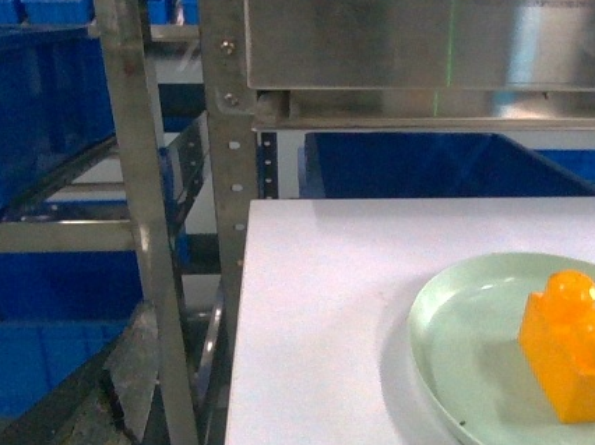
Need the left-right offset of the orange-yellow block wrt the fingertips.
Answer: Right by 112 millimetres
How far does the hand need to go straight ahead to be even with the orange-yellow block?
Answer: 141 millimetres
